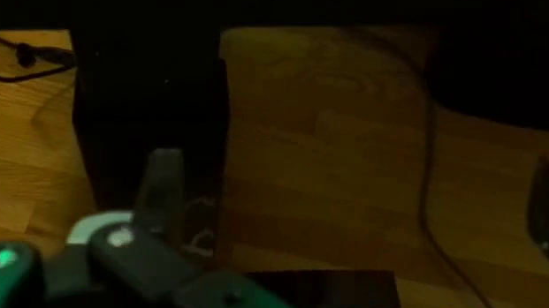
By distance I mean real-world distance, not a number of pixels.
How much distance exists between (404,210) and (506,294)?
194 mm

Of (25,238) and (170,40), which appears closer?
(170,40)

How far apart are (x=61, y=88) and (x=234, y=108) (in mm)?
319

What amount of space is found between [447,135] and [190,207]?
0.774m

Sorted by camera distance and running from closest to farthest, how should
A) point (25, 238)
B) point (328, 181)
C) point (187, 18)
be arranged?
point (187, 18)
point (25, 238)
point (328, 181)

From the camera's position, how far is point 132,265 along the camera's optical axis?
0.107 m

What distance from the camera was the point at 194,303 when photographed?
0.091 metres

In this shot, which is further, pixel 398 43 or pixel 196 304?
pixel 398 43

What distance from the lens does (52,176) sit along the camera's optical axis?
3.514ft

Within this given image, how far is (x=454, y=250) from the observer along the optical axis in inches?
42.20

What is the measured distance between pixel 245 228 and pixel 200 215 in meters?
0.518

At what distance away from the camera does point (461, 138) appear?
3.894 feet

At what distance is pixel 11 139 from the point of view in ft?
3.596

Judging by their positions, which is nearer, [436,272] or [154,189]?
[154,189]

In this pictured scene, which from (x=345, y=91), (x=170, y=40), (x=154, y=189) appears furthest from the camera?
(x=345, y=91)

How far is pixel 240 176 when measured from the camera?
1.091m

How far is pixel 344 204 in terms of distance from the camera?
1089mm

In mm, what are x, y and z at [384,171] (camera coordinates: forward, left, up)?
(1130, -186, -29)

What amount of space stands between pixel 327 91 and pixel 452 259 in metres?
0.362

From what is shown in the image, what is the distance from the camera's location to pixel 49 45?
1196 millimetres

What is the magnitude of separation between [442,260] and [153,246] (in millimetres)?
1000

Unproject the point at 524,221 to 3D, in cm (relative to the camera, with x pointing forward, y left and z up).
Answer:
(111.5, -41.1, -11.0)

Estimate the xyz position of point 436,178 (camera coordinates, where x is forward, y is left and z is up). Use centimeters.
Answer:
(113.8, -27.5, -4.0)
